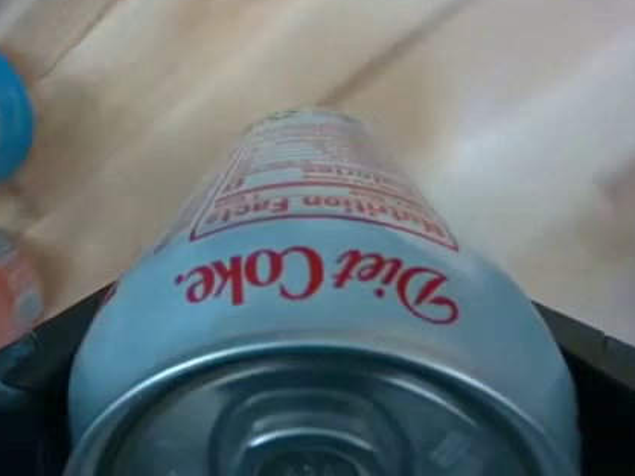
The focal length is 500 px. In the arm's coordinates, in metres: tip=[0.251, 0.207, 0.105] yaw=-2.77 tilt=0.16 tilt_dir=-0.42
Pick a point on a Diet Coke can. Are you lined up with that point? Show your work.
Diet Coke can: pixel (320, 309)
Going straight down, the gripper lands at: (301, 293)
Gap right in the picture ≈ 0.004 m
Gap up in the picture ≈ 0.020 m (measured parallel to the ground, though from here the point appears below the landing spot)
Picture right, in the arm's axes = (cos(yaw), sin(yaw)) = (cos(-2.77), sin(-2.77)) = (-0.932, -0.363)
Picture up, in the arm's axes = (-sin(yaw), cos(yaw)) = (0.363, -0.932)
Move = gap right * picture right + gap up * picture up = 0.004 * (-0.932, -0.363) + 0.020 * (0.363, -0.932) = (0.004, -0.020) m
Target = tip + move = (0.251, 0.207) + (0.004, -0.020) = (0.255, 0.187) m
Distance to move = sqrt(0.004^2 + (-0.020)^2) = 0.02040 m
Lined up (within 0.02 m)? 0.02040 >= 0.02, so no
